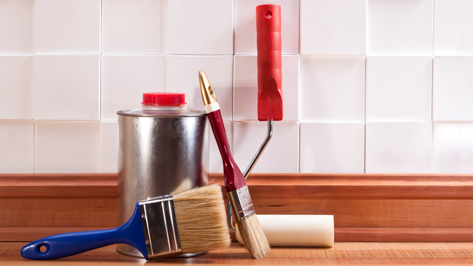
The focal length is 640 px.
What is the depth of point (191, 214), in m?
0.685
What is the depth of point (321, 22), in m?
0.815
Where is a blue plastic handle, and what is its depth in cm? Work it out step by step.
Location: (88, 240)
Opposite edges: (20, 252), (142, 231)
Size in pixels = sqrt((142 - 20)^2 + (252 - 231)^2) = 124 px
Actual size ≈ 13.5 cm
Distance from the camera = focal length * actual size / size in pixels = 640 * 13.5 / 124 = 69.7 cm
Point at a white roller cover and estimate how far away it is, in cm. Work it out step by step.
Location: (296, 229)
Opposite edges: (236, 229), (332, 231)
Size in pixels = sqrt((332 - 236)^2 + (231 - 229)^2) = 96 px
Actual size ≈ 11.2 cm
Distance from the camera = focal length * actual size / size in pixels = 640 * 11.2 / 96 = 74.7 cm
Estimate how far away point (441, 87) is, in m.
0.824
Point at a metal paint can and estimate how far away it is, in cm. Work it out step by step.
Location: (159, 153)
Opposite edges: (119, 252), (182, 94)
Size in pixels = sqrt((182 - 119)^2 + (252 - 94)^2) = 170 px
Actual size ≈ 18.7 cm
Distance from the camera = focal length * actual size / size in pixels = 640 * 18.7 / 170 = 70.4 cm
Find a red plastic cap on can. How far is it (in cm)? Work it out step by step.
Location: (164, 99)
Opposite edges: (143, 99), (185, 99)
Size in pixels = 185 - 143 = 42 px
Actual size ≈ 4.6 cm
Distance from the camera = focal length * actual size / size in pixels = 640 * 4.6 / 42 = 70.1 cm
